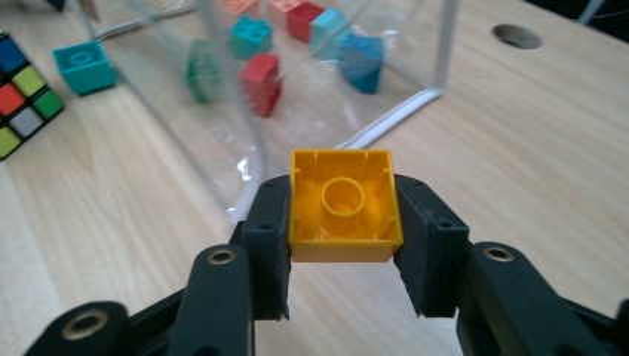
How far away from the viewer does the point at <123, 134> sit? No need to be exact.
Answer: 22 centimetres
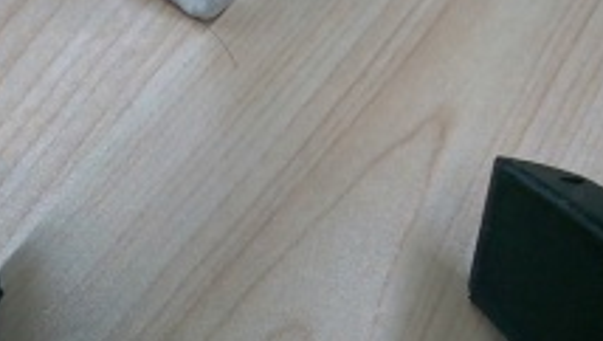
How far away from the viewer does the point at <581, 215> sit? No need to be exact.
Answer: 7 centimetres
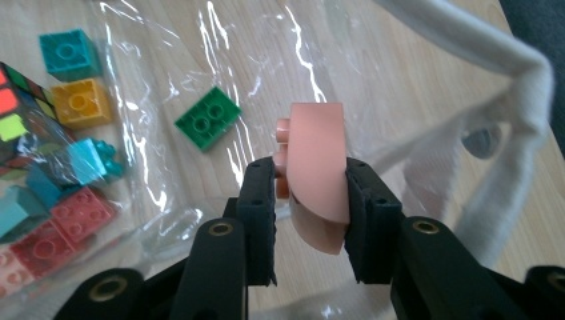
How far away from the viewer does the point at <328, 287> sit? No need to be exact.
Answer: 26 centimetres
